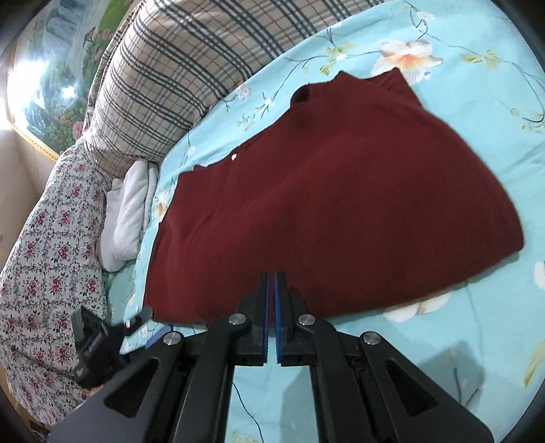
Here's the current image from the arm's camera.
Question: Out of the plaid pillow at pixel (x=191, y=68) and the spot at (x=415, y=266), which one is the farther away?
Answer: The plaid pillow at pixel (x=191, y=68).

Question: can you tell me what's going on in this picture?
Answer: a black gripper is reaching over a bed with a dark red piece of clothing laid on a light blue floral sheet, with pillows and a white rolled cloth nearby.

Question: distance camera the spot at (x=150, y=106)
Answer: 16.4 inches.

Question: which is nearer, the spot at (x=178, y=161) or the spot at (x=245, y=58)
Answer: The spot at (x=245, y=58).

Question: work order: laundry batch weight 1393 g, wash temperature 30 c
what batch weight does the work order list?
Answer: 1393 g

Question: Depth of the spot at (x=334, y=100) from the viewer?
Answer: 7.3 inches.

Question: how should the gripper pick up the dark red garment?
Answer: pinch a fold or edge gently

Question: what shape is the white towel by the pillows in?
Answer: a rolled or folded bundle

